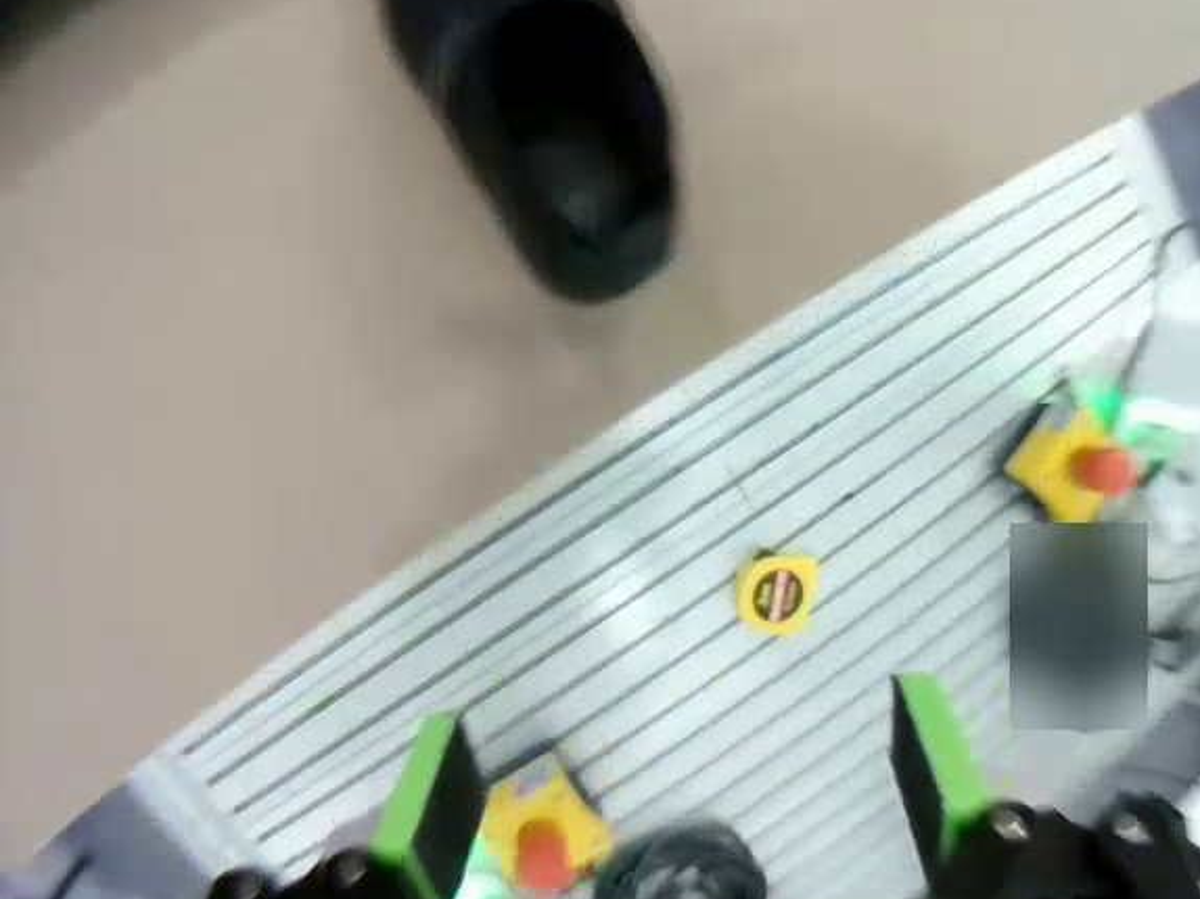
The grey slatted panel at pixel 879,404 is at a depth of 55.7 cm.
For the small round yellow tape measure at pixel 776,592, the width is 6.0 cm.
